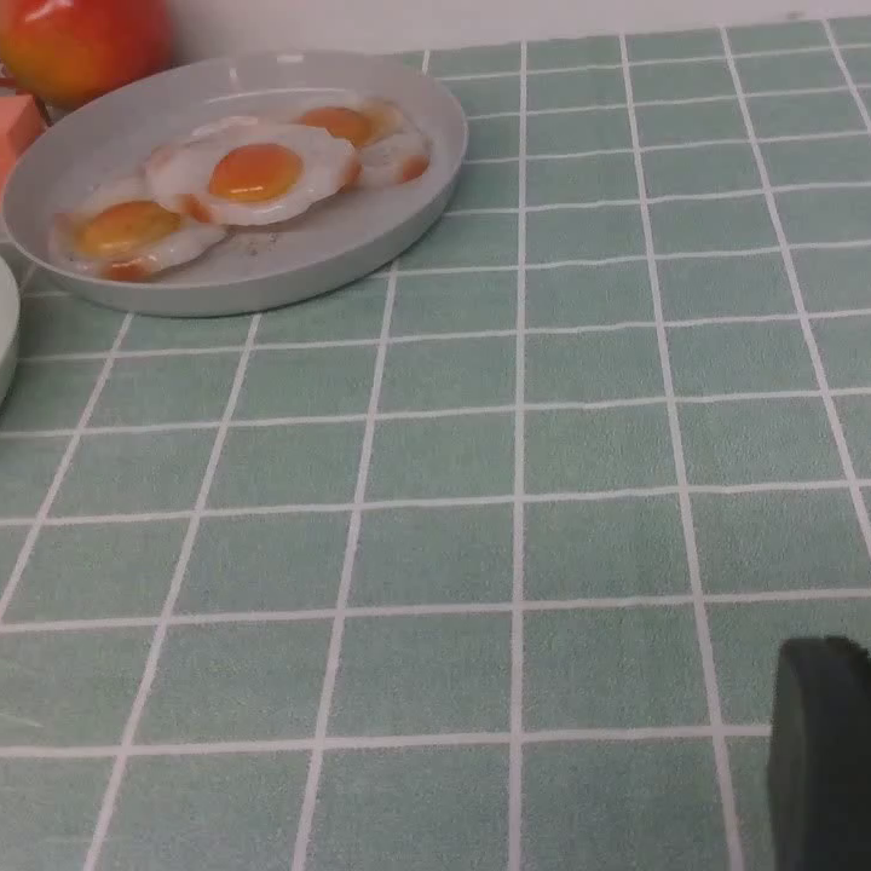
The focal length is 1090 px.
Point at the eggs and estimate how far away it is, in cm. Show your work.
Pixel: (249, 177)
Edge pixels: (146, 183), (358, 163)
Size in pixels = sqrt((358 - 146)^2 + (183 - 163)^2) = 213 px
Physical size ≈ 8.7 cm
Distance = focal length * physical size / size in pixels = 1090 * 8.7 / 213 = 44.5 cm
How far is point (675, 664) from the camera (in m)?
0.270
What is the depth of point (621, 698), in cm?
26.5
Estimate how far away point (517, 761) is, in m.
0.256
